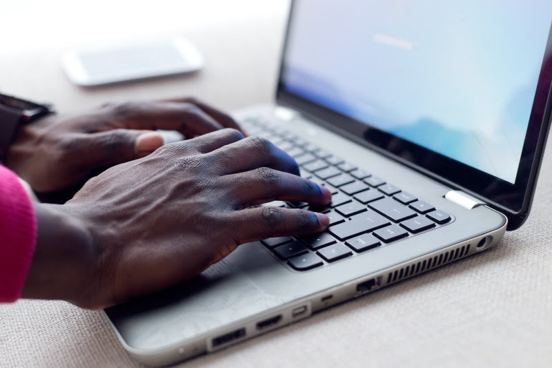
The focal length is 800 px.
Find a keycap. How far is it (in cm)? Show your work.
Location: (358, 225)
Opposite edges: (330, 233), (386, 219)
Size in the image = √((386 - 330)² + (233 - 219)²) = 58 px
True size ≈ 3.7 cm
Distance from the camera = focal length × true size / size in the image = 800 × 3.7 / 58 = 51.0 cm
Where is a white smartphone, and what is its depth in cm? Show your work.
Location: (132, 63)
Opposite edges: (65, 70), (201, 56)
Size in the image = √((201 - 65)² + (70 - 56)²) = 137 px
True size ≈ 14.1 cm
Distance from the camera = focal length × true size / size in the image = 800 × 14.1 / 137 = 82.3 cm
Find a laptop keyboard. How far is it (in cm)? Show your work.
Location: (348, 206)
Opposite edges: (243, 126), (437, 227)
Size in the image = √((437 - 243)² + (227 - 126)²) = 219 px
True size ≈ 14.3 cm
Distance from the camera = focal length × true size / size in the image = 800 × 14.3 / 219 = 52.2 cm
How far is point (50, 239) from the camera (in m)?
0.442
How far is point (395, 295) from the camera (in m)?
0.468
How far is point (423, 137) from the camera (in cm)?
57.7
